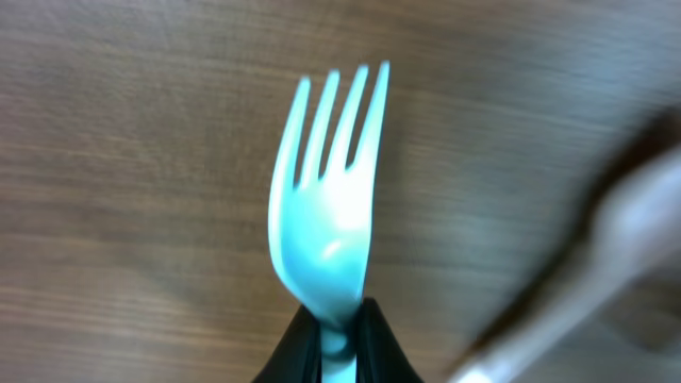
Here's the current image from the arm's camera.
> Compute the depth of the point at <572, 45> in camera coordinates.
0.088 meters
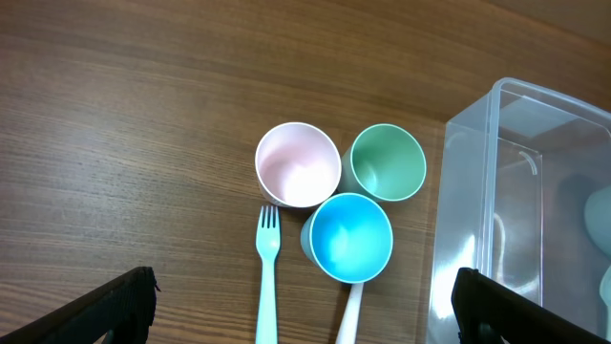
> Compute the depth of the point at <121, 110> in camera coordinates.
0.327 meters
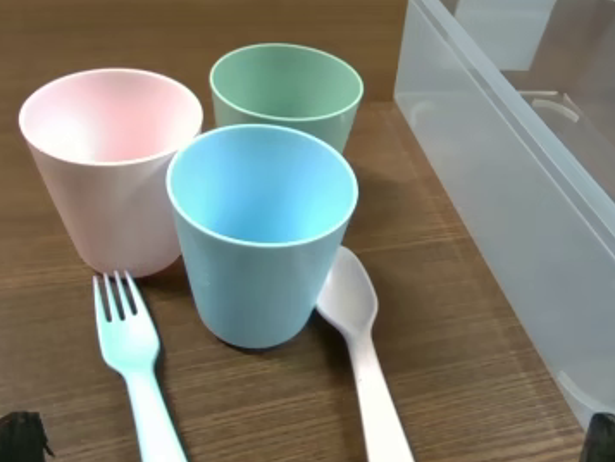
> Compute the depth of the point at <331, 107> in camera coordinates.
0.313 meters
